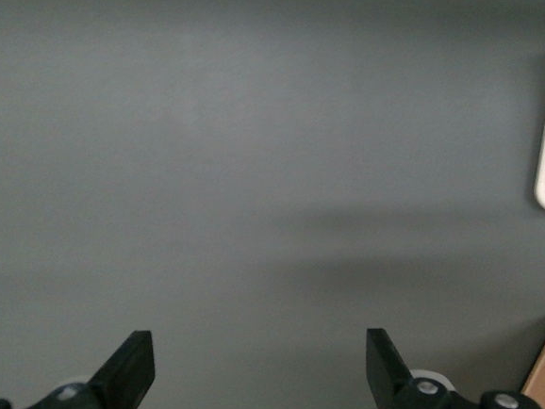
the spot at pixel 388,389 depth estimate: 11.1 centimetres
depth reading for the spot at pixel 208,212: 51.9 centimetres
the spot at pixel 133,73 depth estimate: 48.5 centimetres
